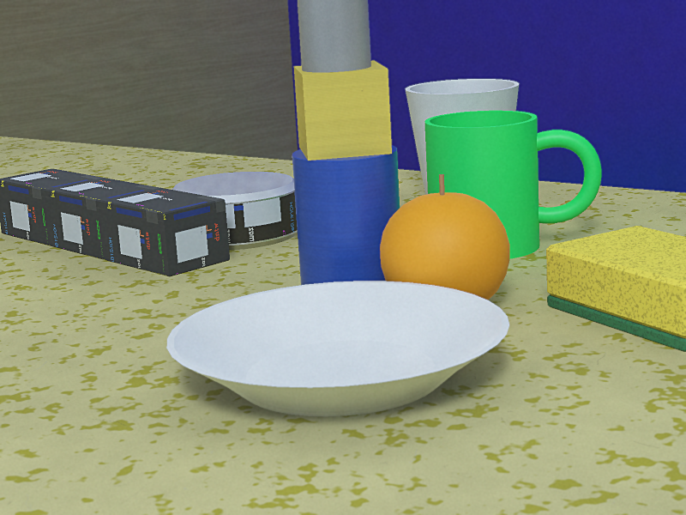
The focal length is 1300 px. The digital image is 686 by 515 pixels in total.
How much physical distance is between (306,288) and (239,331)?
4.7 centimetres

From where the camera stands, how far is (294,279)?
2.424ft

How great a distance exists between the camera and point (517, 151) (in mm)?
742

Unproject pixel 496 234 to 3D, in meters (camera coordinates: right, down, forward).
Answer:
(0.075, -0.011, 0.636)

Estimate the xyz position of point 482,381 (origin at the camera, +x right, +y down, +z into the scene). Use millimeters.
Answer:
(60, 53, 560)

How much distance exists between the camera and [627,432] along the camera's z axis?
497 mm

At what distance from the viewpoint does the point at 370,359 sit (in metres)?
0.585

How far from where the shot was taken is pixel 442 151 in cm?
74.8

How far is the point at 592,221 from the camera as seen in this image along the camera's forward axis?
2.727ft

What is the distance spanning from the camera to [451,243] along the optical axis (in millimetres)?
624

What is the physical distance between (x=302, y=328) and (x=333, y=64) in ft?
0.450

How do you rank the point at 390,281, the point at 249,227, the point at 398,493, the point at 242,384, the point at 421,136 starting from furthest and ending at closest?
the point at 421,136, the point at 249,227, the point at 390,281, the point at 242,384, the point at 398,493

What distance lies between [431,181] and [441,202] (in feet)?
0.411

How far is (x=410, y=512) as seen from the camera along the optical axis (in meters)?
0.441

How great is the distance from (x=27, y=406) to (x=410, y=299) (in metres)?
0.183

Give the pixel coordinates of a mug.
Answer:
[505,168]

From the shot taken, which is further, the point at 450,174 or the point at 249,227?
the point at 249,227

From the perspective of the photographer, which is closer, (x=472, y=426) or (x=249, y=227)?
(x=472, y=426)

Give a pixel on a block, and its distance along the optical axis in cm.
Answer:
(343, 112), 66.2 cm
